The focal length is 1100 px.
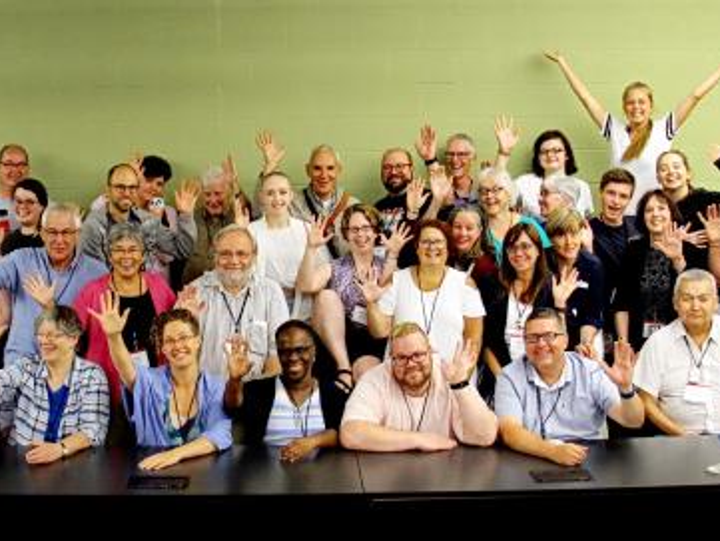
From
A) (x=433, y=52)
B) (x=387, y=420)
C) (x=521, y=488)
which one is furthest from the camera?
(x=433, y=52)

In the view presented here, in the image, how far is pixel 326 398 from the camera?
392cm

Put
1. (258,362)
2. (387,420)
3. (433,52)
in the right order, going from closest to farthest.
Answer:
(387,420), (258,362), (433,52)

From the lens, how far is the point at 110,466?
129 inches

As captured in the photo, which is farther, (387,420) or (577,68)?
(577,68)

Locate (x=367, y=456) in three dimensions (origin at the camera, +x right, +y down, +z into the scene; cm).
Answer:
(2, 58, 341)

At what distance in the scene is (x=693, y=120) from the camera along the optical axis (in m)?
6.28

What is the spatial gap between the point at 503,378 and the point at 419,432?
16.6 inches

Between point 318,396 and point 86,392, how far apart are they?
0.81m

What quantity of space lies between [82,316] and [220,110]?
2190 millimetres

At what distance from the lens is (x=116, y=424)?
4.05 m

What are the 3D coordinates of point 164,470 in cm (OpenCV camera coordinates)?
(-58, 59, 322)

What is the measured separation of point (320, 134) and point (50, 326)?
9.22ft

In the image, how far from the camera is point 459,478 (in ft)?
10.3

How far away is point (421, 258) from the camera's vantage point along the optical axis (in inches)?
173

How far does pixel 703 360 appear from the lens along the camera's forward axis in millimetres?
4103

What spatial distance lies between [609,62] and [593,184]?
678 mm

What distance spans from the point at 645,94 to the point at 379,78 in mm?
1422

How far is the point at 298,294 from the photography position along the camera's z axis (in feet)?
15.7

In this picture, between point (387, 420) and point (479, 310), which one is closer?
point (387, 420)

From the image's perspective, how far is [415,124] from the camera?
6198mm

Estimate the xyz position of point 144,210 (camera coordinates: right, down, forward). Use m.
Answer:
(-1.10, -0.31, 5.52)

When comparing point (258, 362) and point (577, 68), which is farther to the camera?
point (577, 68)
